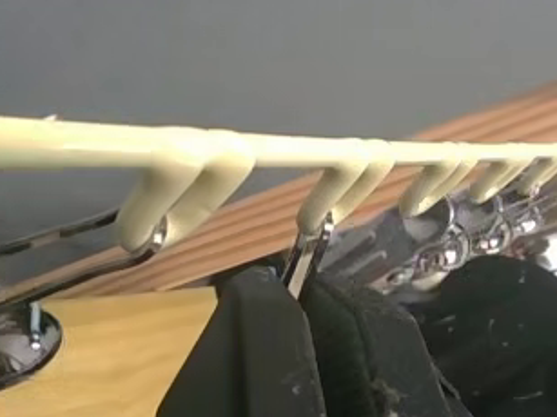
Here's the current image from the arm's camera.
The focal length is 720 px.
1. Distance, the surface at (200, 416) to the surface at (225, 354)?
0.8 centimeters
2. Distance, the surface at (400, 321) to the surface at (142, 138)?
3.5 centimeters
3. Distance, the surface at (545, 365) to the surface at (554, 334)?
4.5 centimeters
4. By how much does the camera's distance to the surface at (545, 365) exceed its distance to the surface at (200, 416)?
92.1 centimeters
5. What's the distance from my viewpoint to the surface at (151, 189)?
8.1 centimeters
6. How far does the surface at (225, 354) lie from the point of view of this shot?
7.2 centimeters
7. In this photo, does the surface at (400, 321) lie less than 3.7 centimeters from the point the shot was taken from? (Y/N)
N
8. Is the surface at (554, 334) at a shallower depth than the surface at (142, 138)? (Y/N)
N
